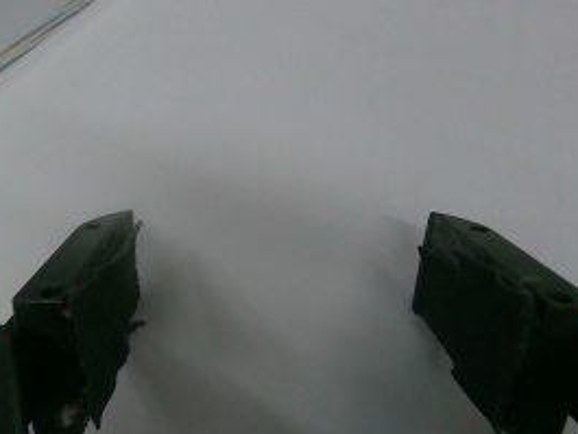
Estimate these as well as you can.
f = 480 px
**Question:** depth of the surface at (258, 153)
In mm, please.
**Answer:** Depth: 162 millimetres.

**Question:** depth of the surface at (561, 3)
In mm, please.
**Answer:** Depth: 193 millimetres.

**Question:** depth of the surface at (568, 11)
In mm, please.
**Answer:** Depth: 192 millimetres.

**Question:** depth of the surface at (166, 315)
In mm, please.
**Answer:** Depth: 136 millimetres.

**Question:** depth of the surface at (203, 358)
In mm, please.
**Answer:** Depth: 136 millimetres.

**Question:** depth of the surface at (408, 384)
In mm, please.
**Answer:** Depth: 130 millimetres.

